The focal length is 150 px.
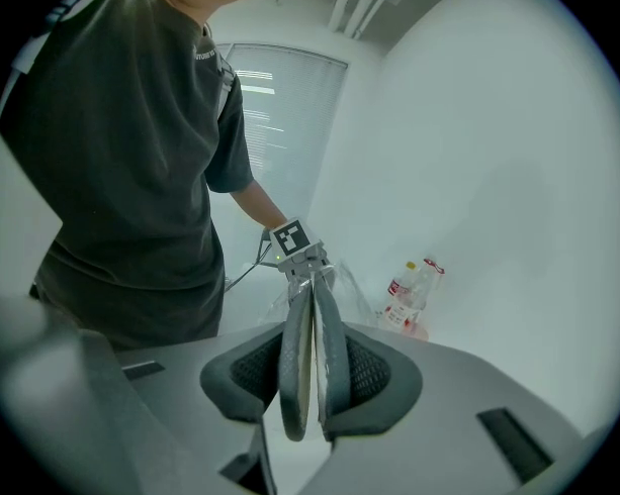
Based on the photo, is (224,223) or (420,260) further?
(224,223)

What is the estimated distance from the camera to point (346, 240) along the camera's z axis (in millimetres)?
917

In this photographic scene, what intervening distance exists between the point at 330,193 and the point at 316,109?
0.756 metres

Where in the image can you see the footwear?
[297, 345]

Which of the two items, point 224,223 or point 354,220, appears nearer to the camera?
point 354,220

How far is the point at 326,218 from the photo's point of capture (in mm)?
1250

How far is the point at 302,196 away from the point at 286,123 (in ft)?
2.145

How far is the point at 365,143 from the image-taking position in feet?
2.566

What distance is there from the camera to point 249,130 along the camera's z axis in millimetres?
1079

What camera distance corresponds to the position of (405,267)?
49.2 cm

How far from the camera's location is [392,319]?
0.421 m

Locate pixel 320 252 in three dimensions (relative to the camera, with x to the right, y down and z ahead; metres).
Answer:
(0.019, 0.009, 0.295)

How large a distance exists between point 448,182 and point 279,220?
522 mm

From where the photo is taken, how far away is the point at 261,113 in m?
1.024

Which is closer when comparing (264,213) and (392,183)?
(264,213)

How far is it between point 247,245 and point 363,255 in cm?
117.2

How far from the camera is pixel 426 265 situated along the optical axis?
375 millimetres

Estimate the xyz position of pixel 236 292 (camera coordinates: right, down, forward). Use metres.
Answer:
(-0.254, 0.155, 0.488)
